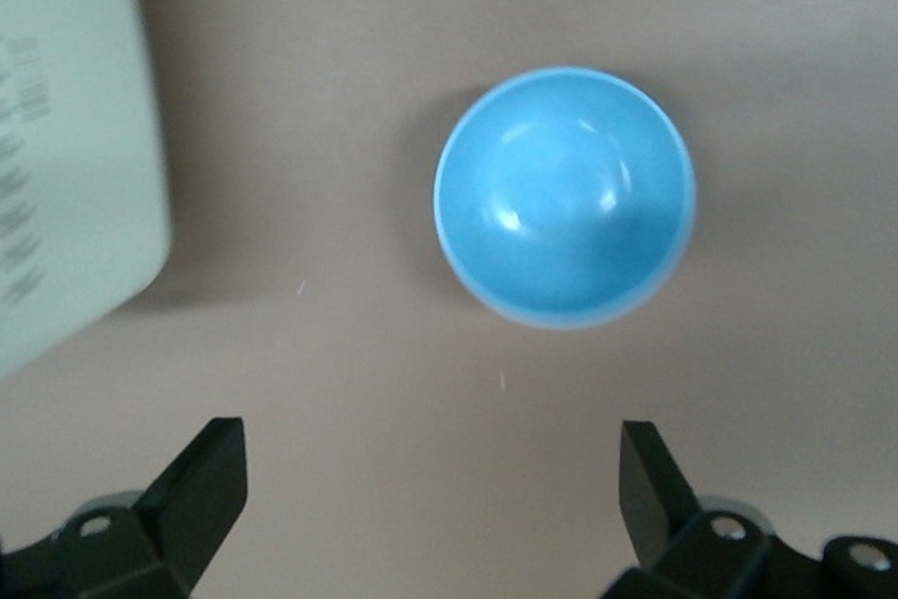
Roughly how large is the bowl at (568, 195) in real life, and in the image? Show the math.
Physical size ≈ 13.9 cm
Opposite edges: (564, 68), (564, 328)
Apparent size = 328 - 68 = 260 px
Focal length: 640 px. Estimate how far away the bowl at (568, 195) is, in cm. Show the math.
Depth = focal length × physical size / apparent size = 640 × 13.9 / 260 = 34.2 cm
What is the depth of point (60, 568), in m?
0.095
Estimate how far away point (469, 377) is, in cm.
40.6
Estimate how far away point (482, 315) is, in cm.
39.9
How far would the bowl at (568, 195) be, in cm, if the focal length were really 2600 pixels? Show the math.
Depth = focal length × physical size / apparent size = 2600 × 13.9 / 260 = 139.0 cm
